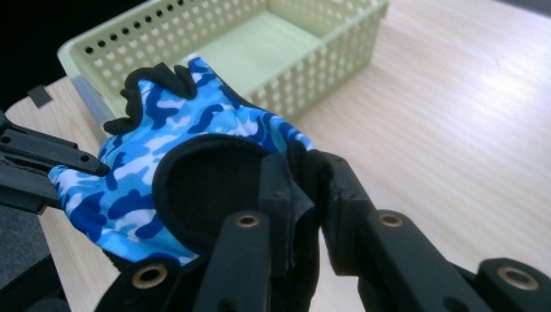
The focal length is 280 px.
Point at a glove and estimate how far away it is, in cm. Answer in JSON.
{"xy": [191, 125], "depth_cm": 10.0}
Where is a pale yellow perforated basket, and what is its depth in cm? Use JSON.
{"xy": [283, 48], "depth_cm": 37.7}
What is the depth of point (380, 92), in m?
0.315
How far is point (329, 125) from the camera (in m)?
0.299
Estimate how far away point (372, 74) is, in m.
0.331
